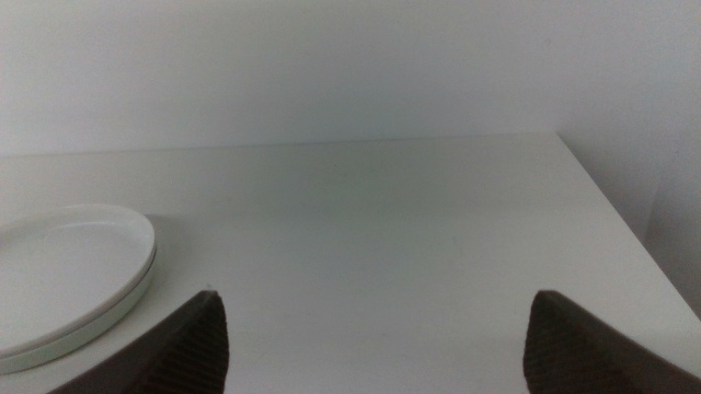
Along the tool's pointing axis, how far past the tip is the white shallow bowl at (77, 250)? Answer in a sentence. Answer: The approach-axis offset between the TCP and the white shallow bowl at (77, 250) is 301 mm.
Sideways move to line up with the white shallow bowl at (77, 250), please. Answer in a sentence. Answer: The lateral move that lines the hand up with the white shallow bowl at (77, 250) is 253 mm left.
